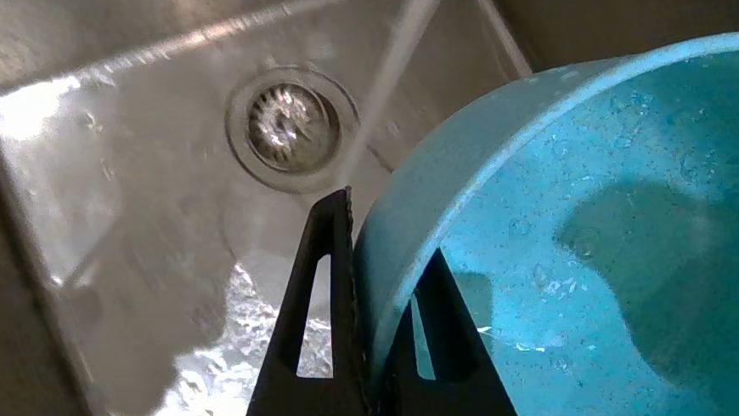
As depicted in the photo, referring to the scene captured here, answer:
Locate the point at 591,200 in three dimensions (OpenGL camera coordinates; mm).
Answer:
(57, 2, -151)

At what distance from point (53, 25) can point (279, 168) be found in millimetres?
196

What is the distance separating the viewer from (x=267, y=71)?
1.562ft

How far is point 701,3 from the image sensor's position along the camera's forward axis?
393 mm

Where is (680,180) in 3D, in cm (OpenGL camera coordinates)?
(7.8, 0.7, -14.9)

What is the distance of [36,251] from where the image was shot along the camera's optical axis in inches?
15.14

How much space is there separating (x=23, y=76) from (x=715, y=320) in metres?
0.460

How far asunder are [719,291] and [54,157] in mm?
425

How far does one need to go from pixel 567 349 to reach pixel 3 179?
0.412 meters

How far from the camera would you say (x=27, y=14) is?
352 millimetres

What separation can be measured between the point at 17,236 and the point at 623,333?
0.399 metres

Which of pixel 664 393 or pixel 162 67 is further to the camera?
pixel 162 67

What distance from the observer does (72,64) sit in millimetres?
421

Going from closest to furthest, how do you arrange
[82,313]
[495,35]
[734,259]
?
[734,259] → [82,313] → [495,35]

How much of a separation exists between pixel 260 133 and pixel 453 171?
38.7 cm

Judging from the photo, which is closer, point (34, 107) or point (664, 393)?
point (664, 393)

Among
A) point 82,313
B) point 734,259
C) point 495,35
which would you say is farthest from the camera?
point 495,35

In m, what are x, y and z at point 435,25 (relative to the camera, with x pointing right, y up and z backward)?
(0.058, 0.169, -0.530)

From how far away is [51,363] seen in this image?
0.339 m

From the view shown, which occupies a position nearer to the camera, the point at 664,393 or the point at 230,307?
the point at 664,393

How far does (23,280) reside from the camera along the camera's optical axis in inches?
14.07

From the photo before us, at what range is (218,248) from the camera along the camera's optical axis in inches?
16.48

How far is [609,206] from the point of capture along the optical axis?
0.152m
